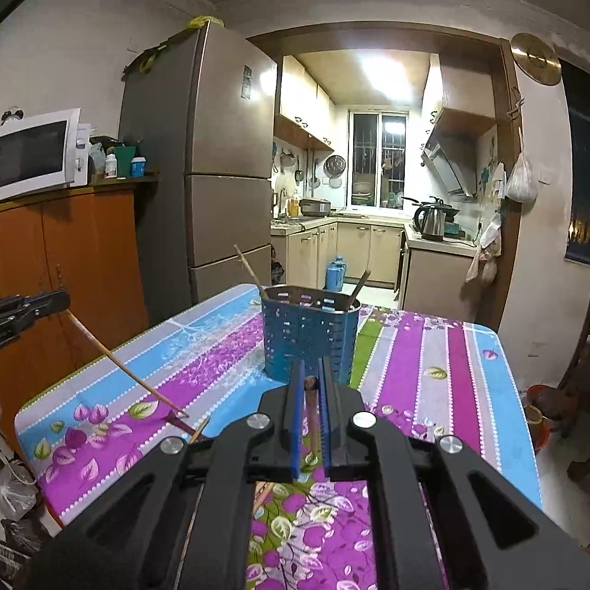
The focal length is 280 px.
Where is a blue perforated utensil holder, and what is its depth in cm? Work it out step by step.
Location: (308, 326)
Edge pixels: (264, 330), (355, 342)
Size in the image = √((355 - 264)² + (342 - 330)²) = 92 px
Actual size ≈ 13.9 cm
Depth = focal length · actual size / size in the image = 280 · 13.9 / 92 = 42.3 cm
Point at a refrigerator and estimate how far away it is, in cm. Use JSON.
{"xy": [197, 107], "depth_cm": 77.0}
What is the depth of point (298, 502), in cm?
24.2
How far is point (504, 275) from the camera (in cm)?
124.9
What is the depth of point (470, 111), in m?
1.20
